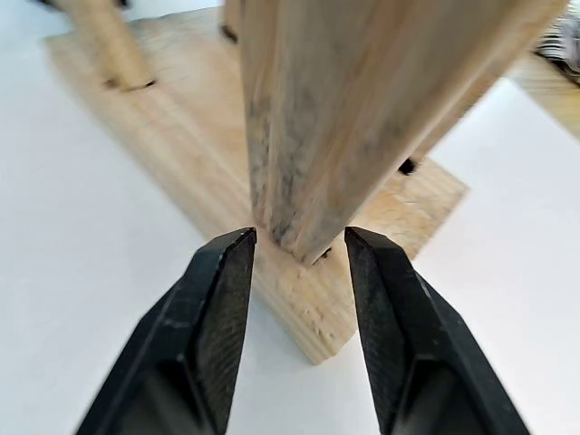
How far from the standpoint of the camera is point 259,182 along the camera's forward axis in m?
0.101

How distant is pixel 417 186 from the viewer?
15.8cm

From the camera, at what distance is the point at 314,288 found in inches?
4.56

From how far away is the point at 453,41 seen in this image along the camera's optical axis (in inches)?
1.57

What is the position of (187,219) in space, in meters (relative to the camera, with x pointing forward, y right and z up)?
(0.141, -0.056, 0.004)

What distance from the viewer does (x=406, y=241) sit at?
0.134 metres

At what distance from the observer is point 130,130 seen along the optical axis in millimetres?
157

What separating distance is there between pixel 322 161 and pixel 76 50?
8.23 inches

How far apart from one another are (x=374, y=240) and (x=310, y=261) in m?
0.042

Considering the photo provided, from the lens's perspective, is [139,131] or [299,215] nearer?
[299,215]

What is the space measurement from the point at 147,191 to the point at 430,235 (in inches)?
5.89

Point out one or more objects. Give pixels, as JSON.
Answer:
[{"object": "square pale-wood leg", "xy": [362, 99]}]

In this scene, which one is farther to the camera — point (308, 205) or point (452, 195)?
point (452, 195)

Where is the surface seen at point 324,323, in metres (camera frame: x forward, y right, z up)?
(0.112, 0.012, -0.039)

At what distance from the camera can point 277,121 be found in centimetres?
6.9

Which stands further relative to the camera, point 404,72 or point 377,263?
point 377,263

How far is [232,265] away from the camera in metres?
0.073

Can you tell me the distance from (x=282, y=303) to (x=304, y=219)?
43 millimetres
